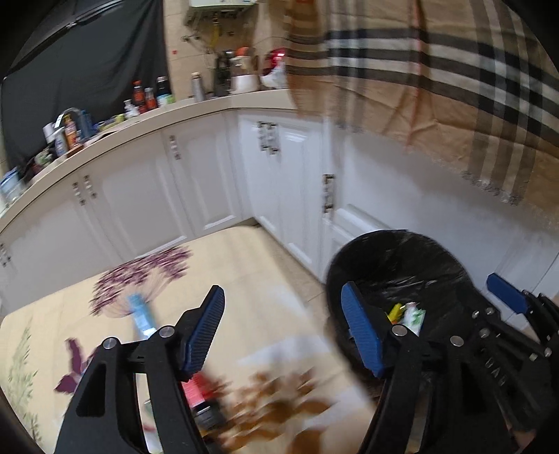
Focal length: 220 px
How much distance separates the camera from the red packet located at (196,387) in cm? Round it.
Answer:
12cm
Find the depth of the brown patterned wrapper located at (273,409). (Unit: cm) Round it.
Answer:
12cm
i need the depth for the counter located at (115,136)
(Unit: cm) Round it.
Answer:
60cm
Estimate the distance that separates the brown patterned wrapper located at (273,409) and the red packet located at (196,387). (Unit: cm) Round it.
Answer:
6cm
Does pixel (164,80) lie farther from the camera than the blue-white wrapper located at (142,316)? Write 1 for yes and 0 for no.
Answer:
1
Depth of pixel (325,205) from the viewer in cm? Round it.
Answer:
60cm
